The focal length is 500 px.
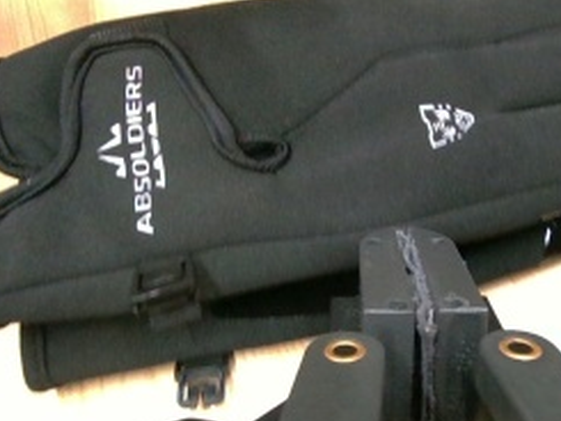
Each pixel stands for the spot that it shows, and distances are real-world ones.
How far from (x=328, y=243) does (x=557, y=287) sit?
0.06 metres

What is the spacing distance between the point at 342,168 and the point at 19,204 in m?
0.08

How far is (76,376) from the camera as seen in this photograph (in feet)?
0.43

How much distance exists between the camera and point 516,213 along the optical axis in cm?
11.7

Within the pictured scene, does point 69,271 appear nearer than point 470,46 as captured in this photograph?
Yes

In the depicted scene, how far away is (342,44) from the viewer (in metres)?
0.15

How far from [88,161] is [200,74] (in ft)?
0.12

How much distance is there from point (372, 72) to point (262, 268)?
0.219 ft

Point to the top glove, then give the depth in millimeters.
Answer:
(335,145), 129 millimeters

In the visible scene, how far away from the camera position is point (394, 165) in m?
0.12

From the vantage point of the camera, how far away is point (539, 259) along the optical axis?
122 millimetres

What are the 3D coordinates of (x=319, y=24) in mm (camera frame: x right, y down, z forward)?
(12, -56, 151)

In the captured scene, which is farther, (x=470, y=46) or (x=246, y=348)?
(x=470, y=46)

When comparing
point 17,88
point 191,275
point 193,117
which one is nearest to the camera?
point 191,275

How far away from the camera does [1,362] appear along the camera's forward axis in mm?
141

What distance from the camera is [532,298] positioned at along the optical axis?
11.9 cm

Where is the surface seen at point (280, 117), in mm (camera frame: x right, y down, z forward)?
(1, -25, 137)

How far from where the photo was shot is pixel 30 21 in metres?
0.22
